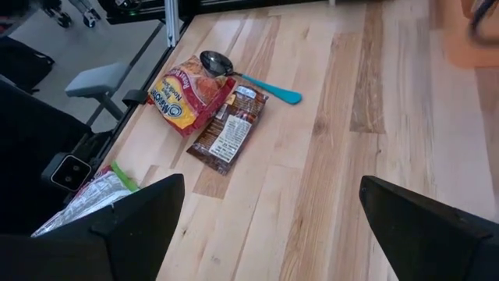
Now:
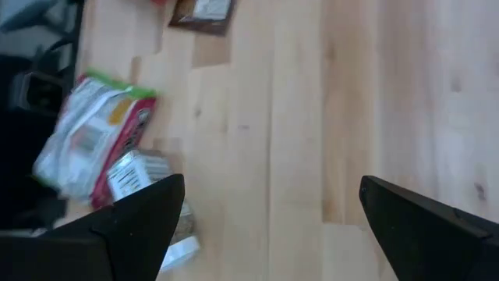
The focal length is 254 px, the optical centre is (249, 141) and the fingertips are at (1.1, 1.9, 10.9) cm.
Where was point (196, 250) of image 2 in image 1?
out of view
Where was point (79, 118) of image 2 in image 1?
[88, 207]
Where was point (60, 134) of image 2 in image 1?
[66, 215]
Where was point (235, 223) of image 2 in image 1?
out of view
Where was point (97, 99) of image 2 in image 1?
[110, 195]
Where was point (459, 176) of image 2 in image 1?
out of view
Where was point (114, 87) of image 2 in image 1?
[126, 187]
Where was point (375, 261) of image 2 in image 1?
out of view
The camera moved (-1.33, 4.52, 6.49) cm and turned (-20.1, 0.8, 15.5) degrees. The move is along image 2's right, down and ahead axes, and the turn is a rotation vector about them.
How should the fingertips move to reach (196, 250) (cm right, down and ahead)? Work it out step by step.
In image 1: out of view, so can't triangulate
Depth by eye ~ 21.6 cm
Right of the camera = (x - centre x) * depth / focal length = (196 - 249) * 21.6 / 254 = -4.5 cm
Down from the camera = (y - centre y) * depth / focal length = (250 - 141) * 21.6 / 254 = 9.3 cm
From the fingertips = (right, down, depth) - fingertips = (-4.5, 9.3, 21.6) - (1.1, 1.9, 10.9) = (-5.6, 7.4, 10.7) cm
Between the fingers? no
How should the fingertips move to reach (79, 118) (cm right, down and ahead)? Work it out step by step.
In image 1: (88, 207)
Lens distortion: small
Without the rotation = (88, 207) rotated by (20.1, -0.8, -15.5) degrees = (103, 157)
Disparity in y = 157 - 118 = 39 px
Pixels from centre = 157 - 141 = 16 px
Depth = (focal length * move down - pixels from centre * move ahead) / disparity = (254 * 4.52 - 16 * 6.49) / 39 = (1148.08 - 103.84) / 39 = 1044.24 / 39 = 26.8 cm
Right of the camera ~ -18.1 cm
Down from the camera ~ -2.5 cm
From the fingertips = (right, down, depth) - fingertips = (-18.1, -2.5, 26.8) - (1.1, 1.9, 10.9) = (-19.2, -4.4, 15.9) cm
Between the fingers? no
